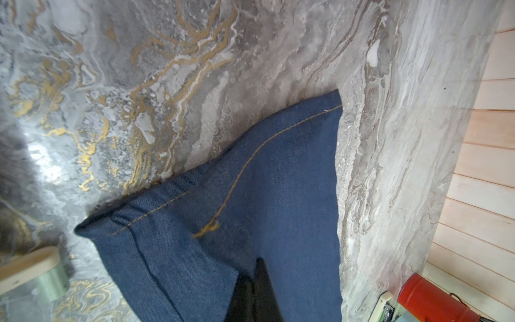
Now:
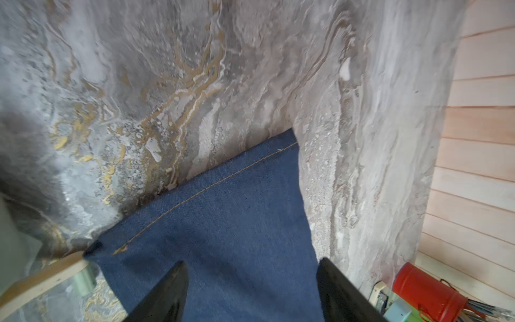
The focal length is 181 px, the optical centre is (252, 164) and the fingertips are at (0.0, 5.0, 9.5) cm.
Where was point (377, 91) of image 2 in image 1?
[405, 84]
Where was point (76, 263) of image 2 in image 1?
[43, 261]
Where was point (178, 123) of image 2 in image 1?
[176, 98]
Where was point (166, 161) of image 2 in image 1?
[161, 143]
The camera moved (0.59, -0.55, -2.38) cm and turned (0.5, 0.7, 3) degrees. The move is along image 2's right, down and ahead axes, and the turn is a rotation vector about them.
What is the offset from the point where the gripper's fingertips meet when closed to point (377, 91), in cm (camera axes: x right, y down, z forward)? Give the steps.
Same point in image 1: (405, 84)
Lens distortion: small
Corrected for the turn = (405, 84) rotated by (-0.5, -0.7, -3) degrees = (396, 79)
Disparity in x = 396 − 377 = 19 px
Pixels from centre = 396 − 252 = 144 px
Depth = (focal length × move right − pixels from centre × move ahead) ÷ disparity = (181 × 0.59 − 144 × (-2.38)) ÷ 19 = (106.79 − (-342.72)) ÷ 19 = 449.51 ÷ 19 = 23.7 cm
Right of the camera ≈ 16.4 cm
Down from the camera ≈ -9.0 cm
Offset = (right, down, depth) − fingertips = (16.4, -9.0, 23.7) − (0.0, 5.0, 9.5) = (16.4, -14.0, 14.2) cm
Between the fingers? no
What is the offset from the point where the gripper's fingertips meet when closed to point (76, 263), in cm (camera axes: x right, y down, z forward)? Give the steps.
Same point in image 1: (43, 261)
Lens distortion: small
Corrected for the turn = (43, 261) rotated by (-0.5, -0.7, -3) degrees = (42, 276)
Disparity in x = 42 − 76 = -34 px
Pixels from centre = 42 − 252 = -210 px
Depth = (focal length × move right − pixels from centre × move ahead) ÷ disparity = (181 × 0.59 − (-210) × (-2.38)) ÷ (-34) = (106.79 − 499.8) ÷ (-34) = -393.01 ÷ (-34) = 11.6 cm
Right of the camera ≈ -11.4 cm
Down from the camera ≈ 6.0 cm
Offset = (right, down, depth) − fingertips = (-11.4, 6.0, 11.6) − (0.0, 5.0, 9.5) = (-11.4, 1.0, 2.1) cm
Between the fingers? no
